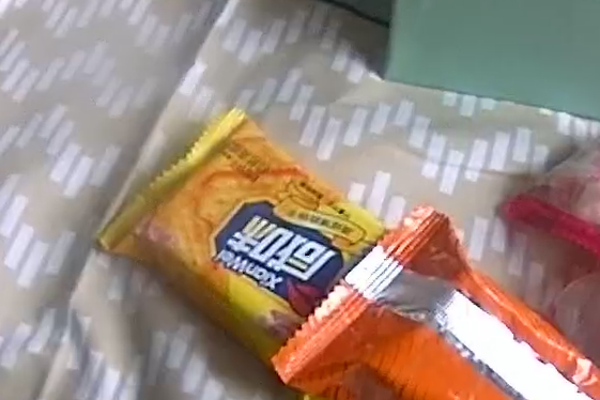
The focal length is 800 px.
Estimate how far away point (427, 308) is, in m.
0.21
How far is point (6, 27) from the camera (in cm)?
29.1
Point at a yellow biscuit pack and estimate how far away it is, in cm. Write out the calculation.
Pixel: (234, 220)
Edge pixels: (189, 296), (297, 163)
Span in the image = sqrt((297 - 189)**2 + (296 - 163)**2) = 171 px
Real span ~ 5.3 cm
Depth = focal length * real span / span in the image = 800 * 5.3 / 171 = 24.8 cm
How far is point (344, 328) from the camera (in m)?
0.22
